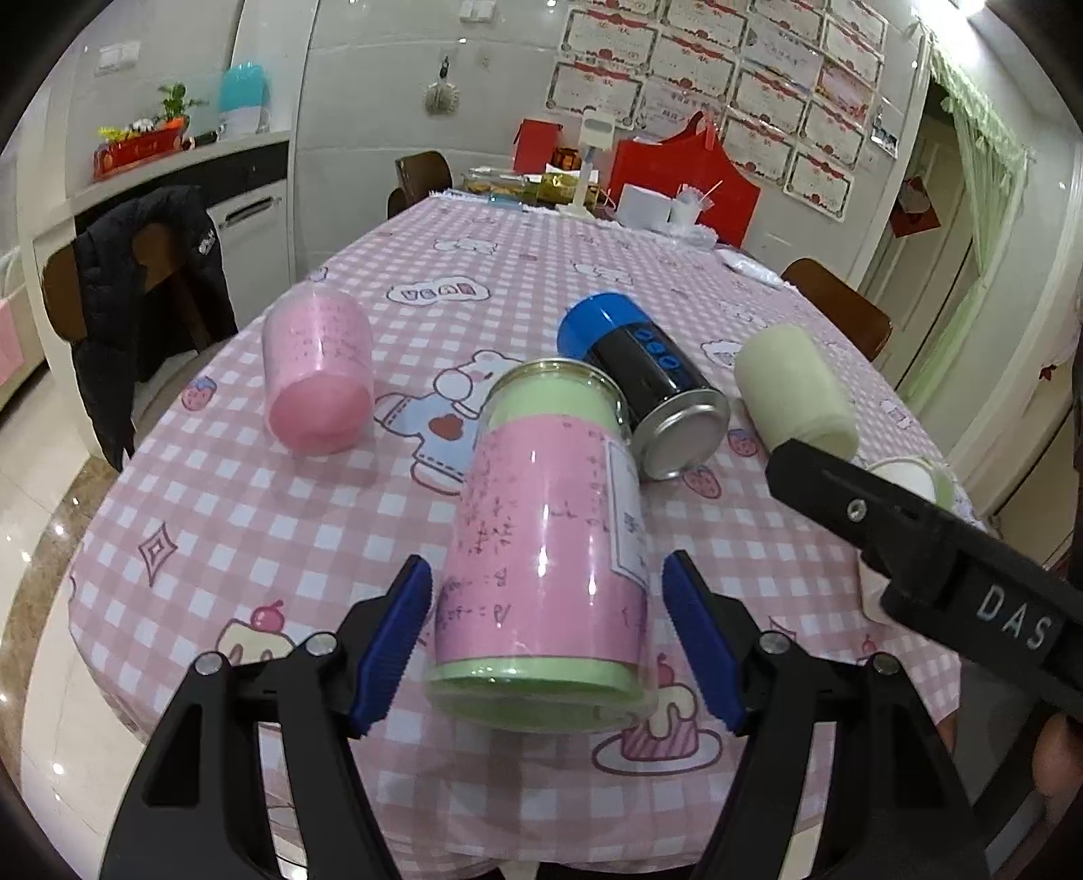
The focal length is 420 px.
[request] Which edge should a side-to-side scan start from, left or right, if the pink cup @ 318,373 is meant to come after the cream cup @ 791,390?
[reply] right
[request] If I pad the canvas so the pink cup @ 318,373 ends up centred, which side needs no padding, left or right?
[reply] right
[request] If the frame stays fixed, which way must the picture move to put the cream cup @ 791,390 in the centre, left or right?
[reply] left
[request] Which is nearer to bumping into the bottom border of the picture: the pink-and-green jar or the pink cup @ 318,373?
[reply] the pink-and-green jar
